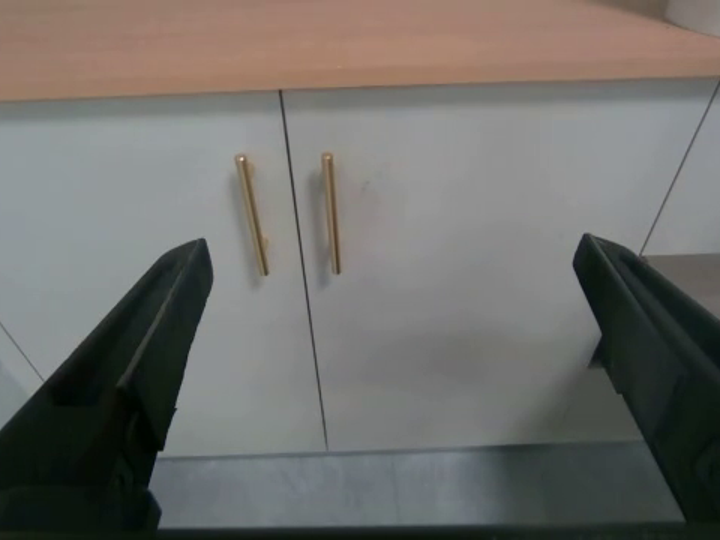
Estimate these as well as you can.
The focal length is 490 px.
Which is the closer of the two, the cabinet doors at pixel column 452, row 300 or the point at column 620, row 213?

the point at column 620, row 213

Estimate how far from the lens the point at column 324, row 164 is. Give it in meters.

approx. 0.432 m

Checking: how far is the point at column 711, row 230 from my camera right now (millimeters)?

approx. 525 mm

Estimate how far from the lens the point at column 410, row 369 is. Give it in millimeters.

approx. 671 mm

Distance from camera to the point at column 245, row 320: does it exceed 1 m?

no

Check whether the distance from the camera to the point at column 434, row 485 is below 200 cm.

yes

